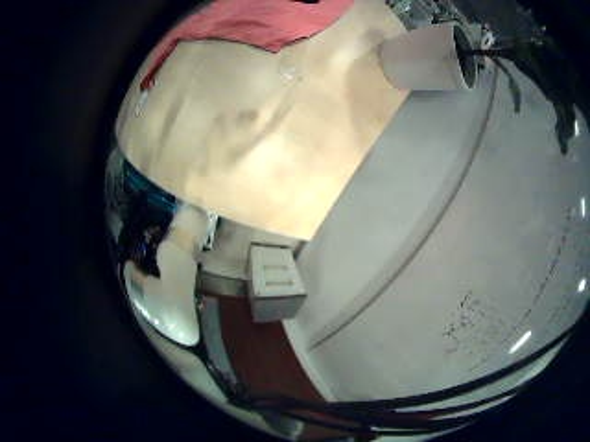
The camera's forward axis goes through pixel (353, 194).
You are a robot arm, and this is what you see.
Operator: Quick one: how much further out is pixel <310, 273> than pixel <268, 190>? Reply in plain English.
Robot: Around 31.3in deeper.
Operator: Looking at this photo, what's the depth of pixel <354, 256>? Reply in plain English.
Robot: That's 33.7in.
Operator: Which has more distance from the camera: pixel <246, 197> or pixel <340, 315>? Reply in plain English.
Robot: Pixel <340, 315> is further away.
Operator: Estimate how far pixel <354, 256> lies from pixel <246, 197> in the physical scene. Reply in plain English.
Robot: Close to 29.7in.
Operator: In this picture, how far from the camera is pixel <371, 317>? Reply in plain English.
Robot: The depth is 24.5in.
